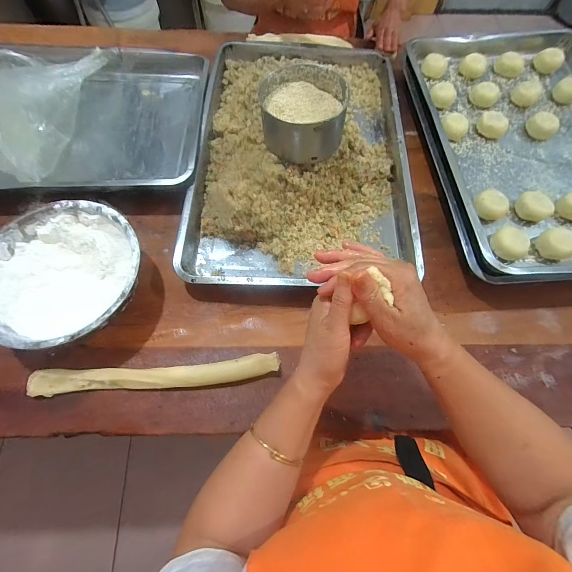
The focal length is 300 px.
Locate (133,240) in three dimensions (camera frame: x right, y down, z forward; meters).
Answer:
(-0.224, -0.066, 0.446)

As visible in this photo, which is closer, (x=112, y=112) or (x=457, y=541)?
(x=457, y=541)

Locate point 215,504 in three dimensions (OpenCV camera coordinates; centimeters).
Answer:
(-6.6, 20.6, 28.7)

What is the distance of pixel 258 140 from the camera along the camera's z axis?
0.533m

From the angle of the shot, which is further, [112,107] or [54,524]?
[54,524]

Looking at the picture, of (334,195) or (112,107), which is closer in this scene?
(334,195)

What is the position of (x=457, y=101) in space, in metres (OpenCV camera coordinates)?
(0.371, -0.399, 0.659)

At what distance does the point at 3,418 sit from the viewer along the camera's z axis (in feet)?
1.395

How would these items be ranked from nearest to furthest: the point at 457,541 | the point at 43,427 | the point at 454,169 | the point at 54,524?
the point at 457,541
the point at 43,427
the point at 454,169
the point at 54,524

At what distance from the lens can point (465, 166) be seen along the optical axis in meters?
0.579

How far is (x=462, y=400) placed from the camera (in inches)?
11.72

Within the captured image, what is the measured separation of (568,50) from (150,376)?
1082mm

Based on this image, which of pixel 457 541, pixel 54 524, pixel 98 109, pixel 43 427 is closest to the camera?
pixel 457 541

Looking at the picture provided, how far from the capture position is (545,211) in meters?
0.517

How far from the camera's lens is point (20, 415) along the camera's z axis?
42.5cm

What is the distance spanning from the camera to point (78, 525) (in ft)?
3.047

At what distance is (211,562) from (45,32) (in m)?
1.105

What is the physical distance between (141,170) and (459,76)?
0.722 m

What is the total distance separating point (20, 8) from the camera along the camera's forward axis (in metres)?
1.564

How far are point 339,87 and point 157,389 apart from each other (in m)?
0.539

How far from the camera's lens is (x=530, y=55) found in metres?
0.706

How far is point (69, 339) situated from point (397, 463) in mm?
441

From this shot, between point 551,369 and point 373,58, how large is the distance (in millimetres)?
725
